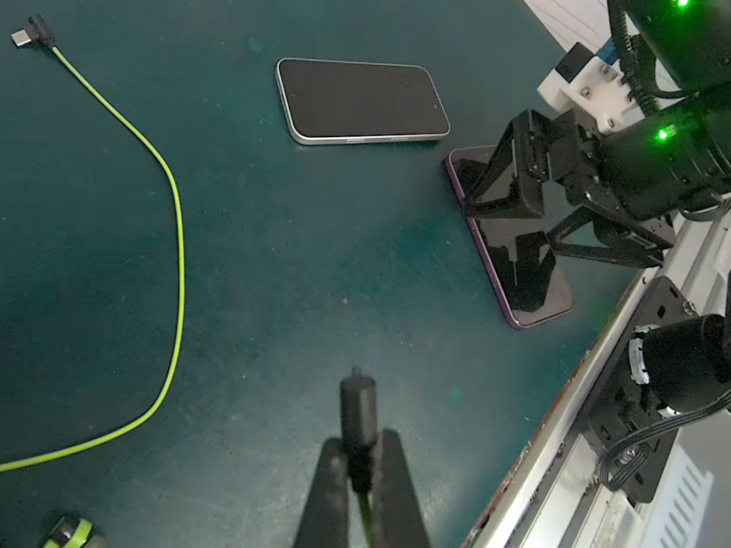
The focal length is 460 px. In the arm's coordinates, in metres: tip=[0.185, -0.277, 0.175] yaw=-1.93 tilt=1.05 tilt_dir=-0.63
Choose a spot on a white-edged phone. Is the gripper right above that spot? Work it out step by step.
White-edged phone: pixel (346, 102)
Where the gripper would land: (209, 480)
Offset right in the picture ~ 0.069 m
Offset up in the picture ~ 0.250 m
Picture right, in the arm's axes = (cos(yaw), sin(yaw)) = (cos(-1.93), sin(-1.93)) = (-0.352, -0.936)
Picture up, in the arm's axes = (-sin(yaw), cos(yaw)) = (0.936, -0.352)
Move = offset right * picture right + offset up * picture up = 0.069 * (-0.352, -0.936) + 0.250 * (0.936, -0.352) = (0.210, -0.153) m
Target = tip + move = (0.185, -0.277) + (0.210, -0.153) = (0.395, -0.430) m
Length of the move = sqrt(0.210**2 + (-0.153)**2) = 0.260 m
Lined up (within 0.02 m)? 0.260 >= 0.02, so no
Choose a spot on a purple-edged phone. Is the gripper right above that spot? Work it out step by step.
Purple-edged phone: pixel (532, 288)
Where the gripper would land: (209, 480)
Offset right in the picture ~ 0.232 m
Offset up in the picture ~ 0.127 m
Picture right, in the arm's axes = (cos(yaw), sin(yaw)) = (cos(-1.93), sin(-1.93)) = (-0.352, -0.936)
Picture up, in the arm's axes = (-sin(yaw), cos(yaw)) = (0.936, -0.352)
Move = offset right * picture right + offset up * picture up = 0.232 * (-0.352, -0.936) + 0.127 * (0.936, -0.352) = (0.037, -0.262) m
Target = tip + move = (0.185, -0.277) + (0.037, -0.262) = (0.222, -0.539) m
Length of the move = sqrt(0.037**2 + (-0.262)**2) = 0.265 m
Lined up (within 0.02 m)? 0.265 >= 0.02, so no
